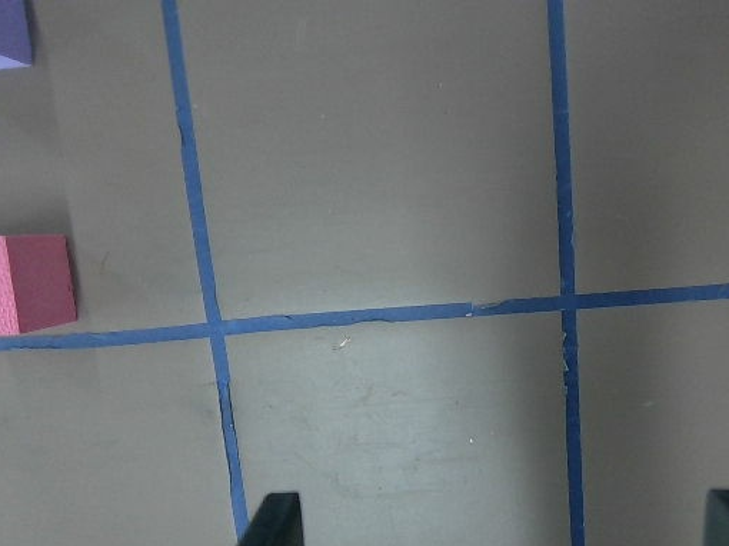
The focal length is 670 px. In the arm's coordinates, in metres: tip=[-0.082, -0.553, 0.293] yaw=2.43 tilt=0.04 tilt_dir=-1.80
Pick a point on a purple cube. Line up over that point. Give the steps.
Purple cube: at (9, 50)
Spot straight below the gripper: (491, 324)
Offset right in the image: about -0.295 m
Offset up in the image: about 0.176 m
Image right, in the arm's axes = (cos(yaw), sin(yaw)) = (cos(2.43), sin(2.43)) = (-0.757, 0.653)
Image up, in the arm's axes = (-sin(yaw), cos(yaw)) = (-0.653, -0.757)
Move = offset right * image right + offset up * image up = -0.295 * (-0.757, 0.653) + 0.176 * (-0.653, -0.757) = (0.108, -0.326) m
Target = tip + move = (-0.082, -0.553) + (0.108, -0.326) = (0.026, -0.879) m
Length of the move = sqrt(0.108^2 + (-0.326)^2) = 0.343 m
Lined up before moving (within 0.02 m)? 0.343 >= 0.02, so no
